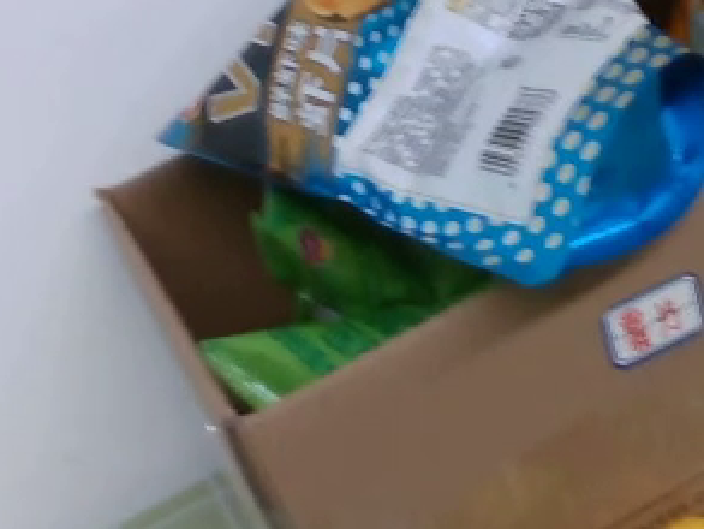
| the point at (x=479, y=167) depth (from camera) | 0.459 m. |
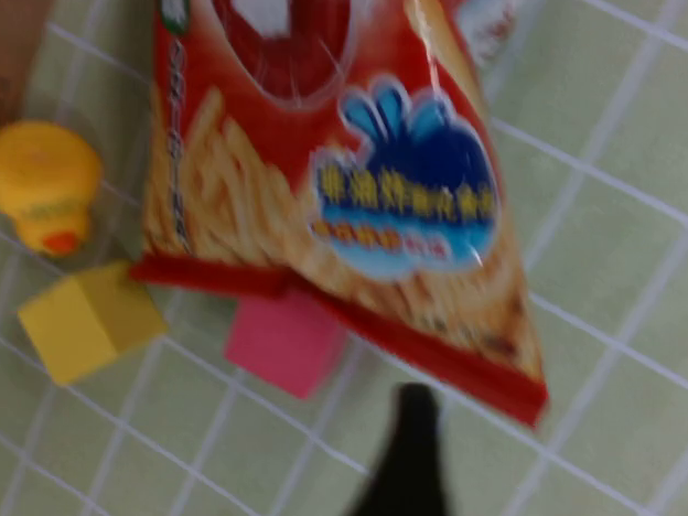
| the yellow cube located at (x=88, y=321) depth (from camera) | 0.254 m. |
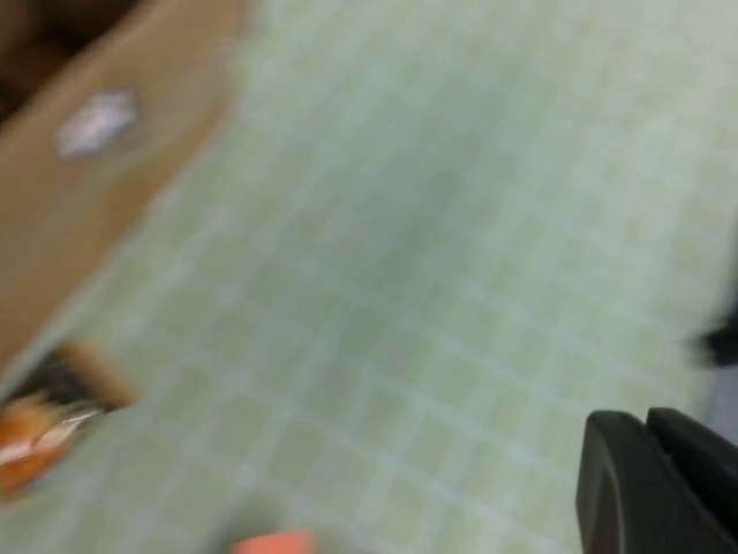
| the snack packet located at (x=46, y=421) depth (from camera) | 0.410 m. |
